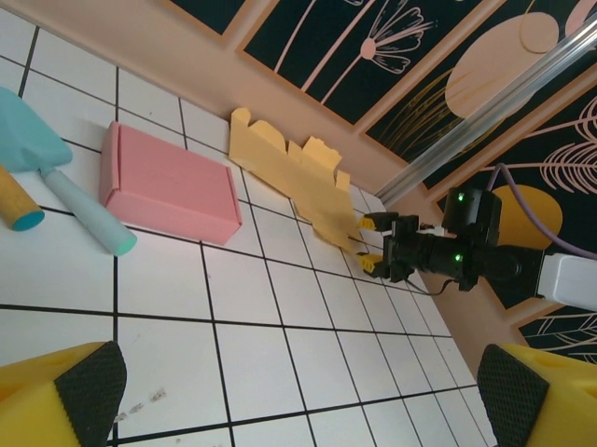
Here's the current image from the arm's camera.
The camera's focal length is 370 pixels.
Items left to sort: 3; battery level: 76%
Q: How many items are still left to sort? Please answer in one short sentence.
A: There are 3 items left to sort.
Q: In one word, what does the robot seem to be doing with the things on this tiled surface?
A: Manipulation
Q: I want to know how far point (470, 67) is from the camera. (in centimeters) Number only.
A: 78.4
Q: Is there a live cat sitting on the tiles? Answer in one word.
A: No
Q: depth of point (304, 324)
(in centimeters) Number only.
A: 48.2
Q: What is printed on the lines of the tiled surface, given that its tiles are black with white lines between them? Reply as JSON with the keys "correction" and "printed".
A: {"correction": "The tiles are white and the lines between them are dark.", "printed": null}
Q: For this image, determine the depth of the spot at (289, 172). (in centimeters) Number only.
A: 71.5
